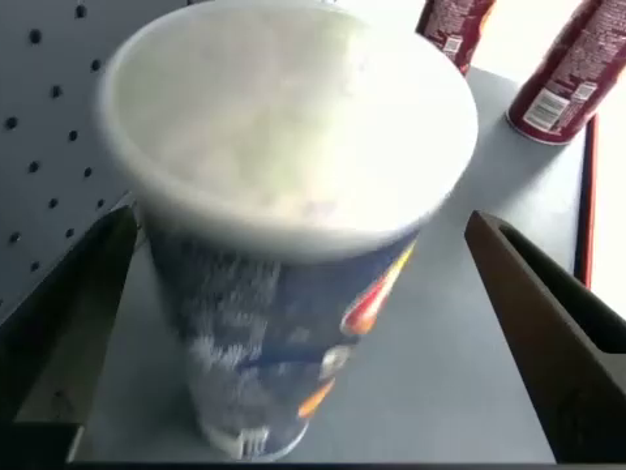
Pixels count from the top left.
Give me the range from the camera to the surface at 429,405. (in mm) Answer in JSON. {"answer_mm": 253}
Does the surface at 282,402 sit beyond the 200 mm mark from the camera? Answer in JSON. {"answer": false}
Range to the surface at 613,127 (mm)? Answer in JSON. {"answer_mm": 469}
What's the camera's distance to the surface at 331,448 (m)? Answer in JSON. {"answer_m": 0.232}
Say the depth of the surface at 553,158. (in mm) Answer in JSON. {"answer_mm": 414}
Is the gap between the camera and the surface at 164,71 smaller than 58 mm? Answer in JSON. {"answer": false}
